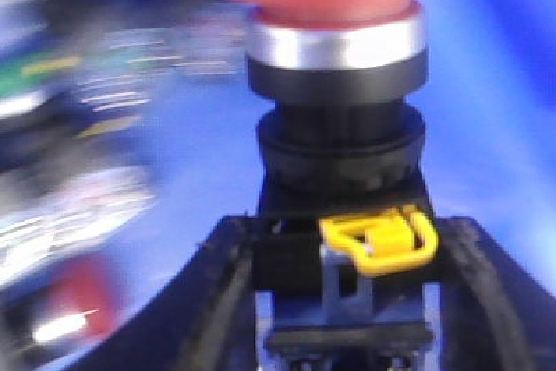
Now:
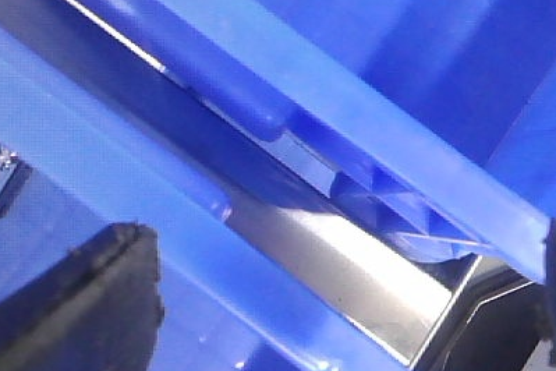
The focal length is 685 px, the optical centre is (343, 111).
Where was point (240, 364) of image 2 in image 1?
hidden
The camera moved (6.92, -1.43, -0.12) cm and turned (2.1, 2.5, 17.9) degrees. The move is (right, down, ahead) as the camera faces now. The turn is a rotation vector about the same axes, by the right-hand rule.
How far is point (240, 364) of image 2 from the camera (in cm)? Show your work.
Match in image 1: hidden, so can't triangulate
Depth by eye ≈ 29.7 cm
